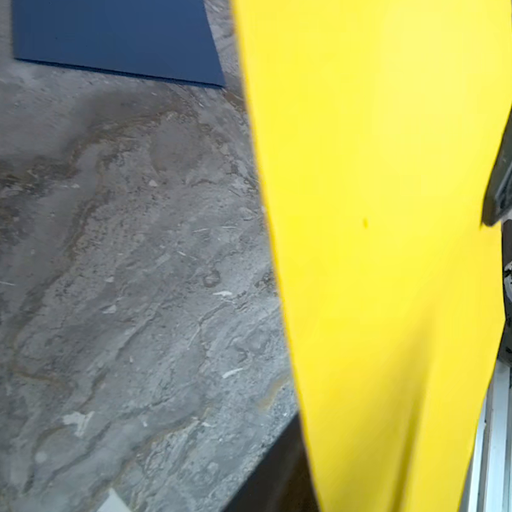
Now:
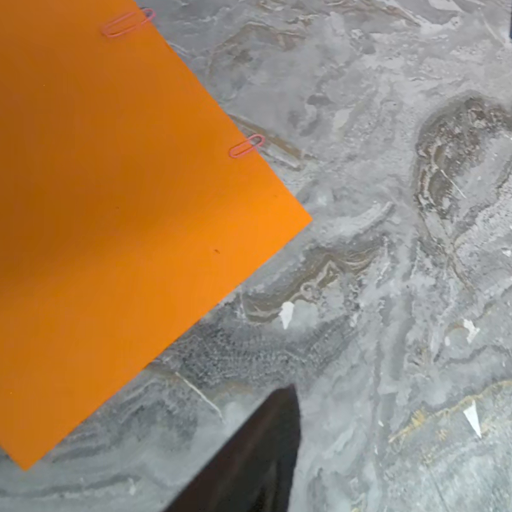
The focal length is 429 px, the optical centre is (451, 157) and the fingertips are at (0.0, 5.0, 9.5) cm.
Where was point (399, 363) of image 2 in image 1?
out of view
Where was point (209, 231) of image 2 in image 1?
out of view
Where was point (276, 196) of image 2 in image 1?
out of view
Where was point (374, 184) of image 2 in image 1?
out of view
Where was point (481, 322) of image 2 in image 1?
[92, 403]
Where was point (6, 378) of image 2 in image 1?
out of view
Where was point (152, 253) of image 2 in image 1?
out of view
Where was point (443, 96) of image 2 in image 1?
out of view
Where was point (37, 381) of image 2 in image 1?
out of view
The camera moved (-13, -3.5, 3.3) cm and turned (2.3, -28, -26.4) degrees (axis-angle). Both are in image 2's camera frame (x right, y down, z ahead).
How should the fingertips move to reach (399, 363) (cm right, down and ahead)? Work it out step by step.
Match in image 1: out of view, so can't triangulate
Depth ≈ 25.4 cm
Right of the camera ≈ -3.1 cm
Down from the camera ≈ 11.4 cm
From the fingertips = (right, down, depth) - fingertips = (-3.1, 11.4, 25.4) - (0.0, 5.0, 9.5) = (-3.1, 6.4, 15.9) cm
Between the fingers? no
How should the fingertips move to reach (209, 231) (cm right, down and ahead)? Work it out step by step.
Match in image 1: out of view, so can't triangulate
Depth ≈ 22.6 cm
Right of the camera ≈ -12.7 cm
Down from the camera ≈ 3.6 cm
From the fingertips = (right, down, depth) - fingertips = (-12.7, 3.6, 22.6) - (0.0, 5.0, 9.5) = (-12.7, -1.4, 13.1) cm
Between the fingers? no
